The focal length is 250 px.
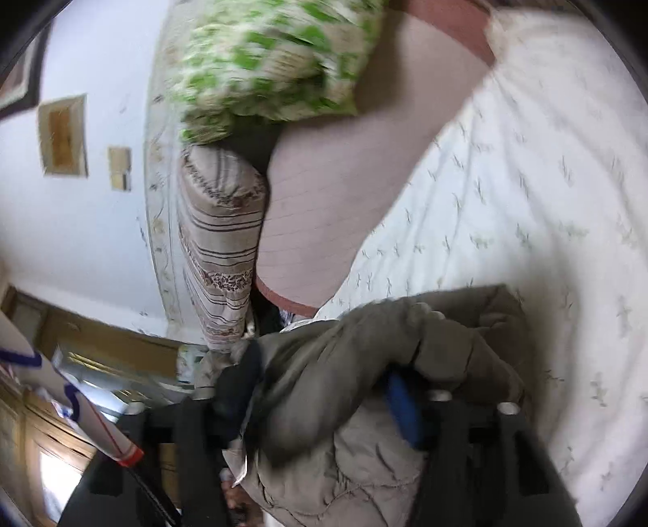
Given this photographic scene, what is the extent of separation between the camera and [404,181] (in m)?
0.35

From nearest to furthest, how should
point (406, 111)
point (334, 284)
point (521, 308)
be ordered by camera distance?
point (521, 308)
point (406, 111)
point (334, 284)

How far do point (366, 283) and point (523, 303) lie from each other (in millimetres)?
273

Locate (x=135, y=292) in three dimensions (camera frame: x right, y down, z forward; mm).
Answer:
(-995, 136, 1043)

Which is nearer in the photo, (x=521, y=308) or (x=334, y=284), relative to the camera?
(x=521, y=308)

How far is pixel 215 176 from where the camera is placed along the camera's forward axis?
40.9cm

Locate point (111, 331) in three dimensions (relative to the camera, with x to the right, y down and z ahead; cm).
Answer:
(-128.4, 38.5, 106.3)

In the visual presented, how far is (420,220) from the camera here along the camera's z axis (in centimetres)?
31.2

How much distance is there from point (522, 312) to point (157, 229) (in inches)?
39.56

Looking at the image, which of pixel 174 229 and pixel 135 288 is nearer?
pixel 174 229

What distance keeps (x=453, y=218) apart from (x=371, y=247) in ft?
0.59

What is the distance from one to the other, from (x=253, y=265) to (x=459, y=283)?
18.98 inches

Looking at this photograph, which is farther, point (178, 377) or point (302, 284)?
point (178, 377)

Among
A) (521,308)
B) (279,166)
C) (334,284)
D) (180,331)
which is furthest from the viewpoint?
(180,331)

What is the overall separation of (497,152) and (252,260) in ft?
1.75

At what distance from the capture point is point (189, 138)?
413 millimetres

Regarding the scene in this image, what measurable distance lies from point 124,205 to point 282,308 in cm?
69.5

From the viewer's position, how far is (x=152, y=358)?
111.0cm

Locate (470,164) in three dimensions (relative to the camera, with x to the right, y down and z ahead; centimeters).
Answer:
(16.7, -11.6, 23.5)

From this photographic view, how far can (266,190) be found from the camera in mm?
479

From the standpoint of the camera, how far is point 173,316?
3.960 feet

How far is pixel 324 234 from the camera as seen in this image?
0.44 metres

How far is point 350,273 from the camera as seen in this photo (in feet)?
1.58
